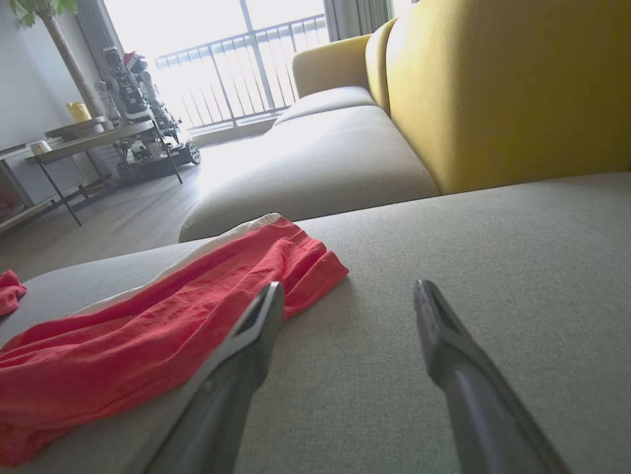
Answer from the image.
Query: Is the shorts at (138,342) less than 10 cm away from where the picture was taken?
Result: no
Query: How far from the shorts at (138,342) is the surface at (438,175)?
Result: Best guess: 57 cm.
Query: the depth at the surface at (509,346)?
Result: Its depth is about 20 cm.
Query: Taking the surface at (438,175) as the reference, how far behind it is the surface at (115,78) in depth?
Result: 179 cm.
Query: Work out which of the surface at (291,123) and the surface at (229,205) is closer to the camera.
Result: I'd say the surface at (229,205).
